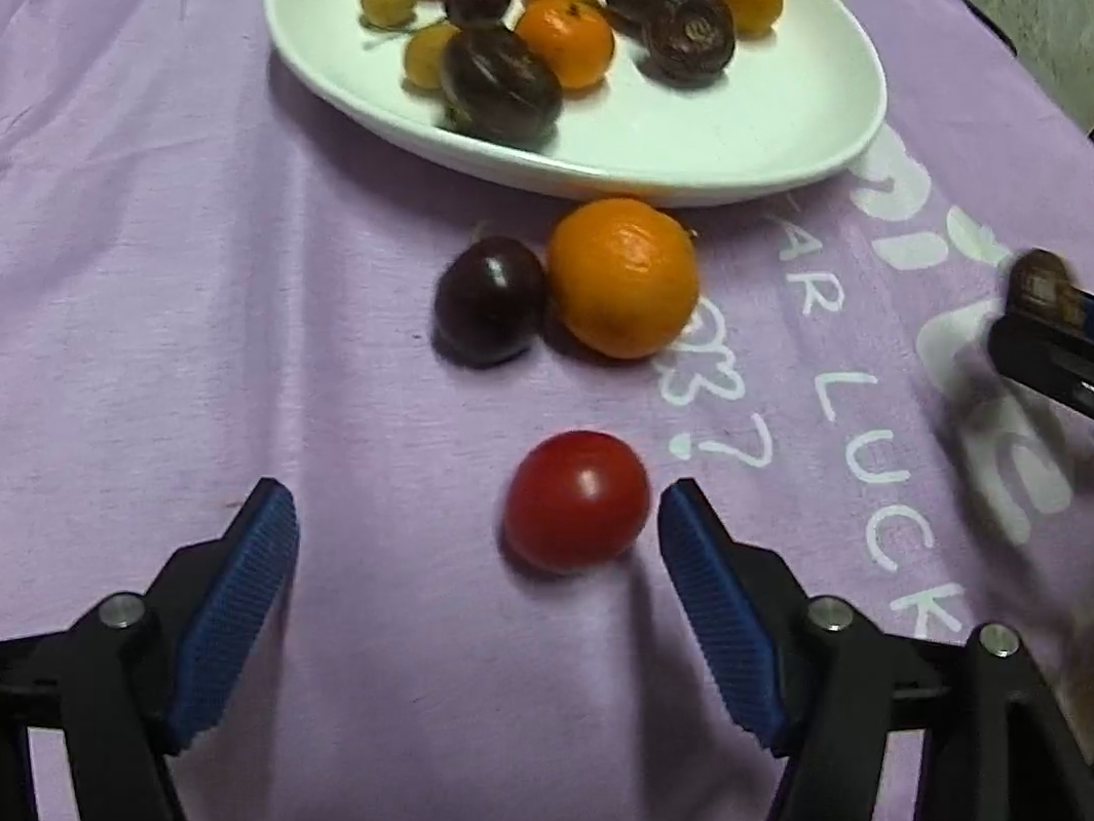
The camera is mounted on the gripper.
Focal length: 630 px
12 mm of clearance, enough for the small dark fruit at <493, 293>? (Y/N) N
dist the small dark fruit at <493, 293> to the red tomato at <578, 496> in millimetres? Leave out the unit. 53
